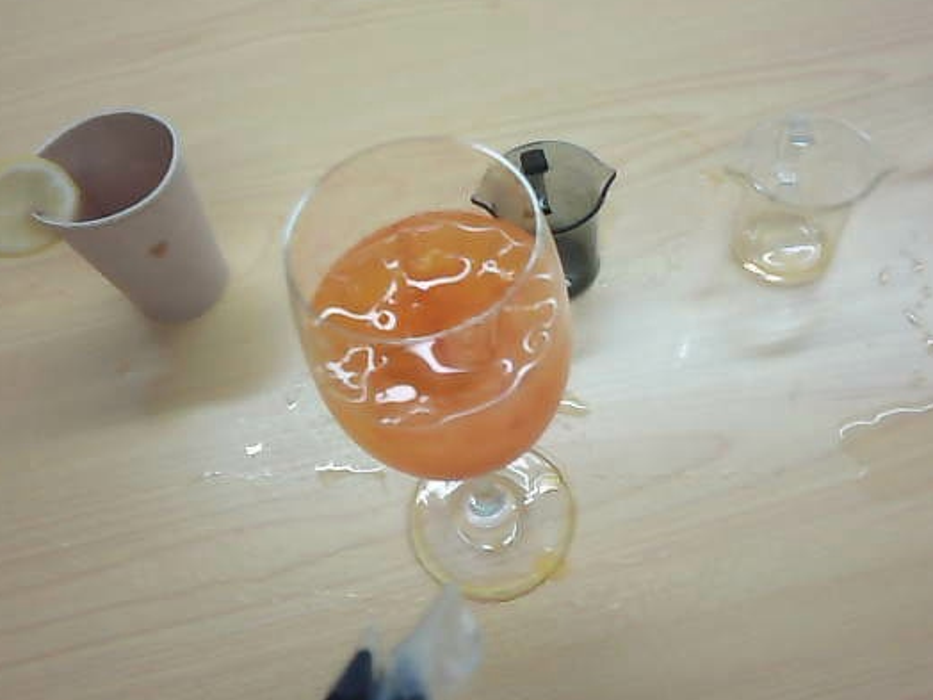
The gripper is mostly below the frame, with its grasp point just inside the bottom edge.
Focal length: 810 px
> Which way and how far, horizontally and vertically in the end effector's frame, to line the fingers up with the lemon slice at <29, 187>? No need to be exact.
19 centimeters to the left / 3 centimeters down.
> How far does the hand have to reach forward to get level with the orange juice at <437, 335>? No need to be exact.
About 11 centimeters.
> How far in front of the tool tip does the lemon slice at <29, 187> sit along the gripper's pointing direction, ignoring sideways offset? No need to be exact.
About 29 centimeters.
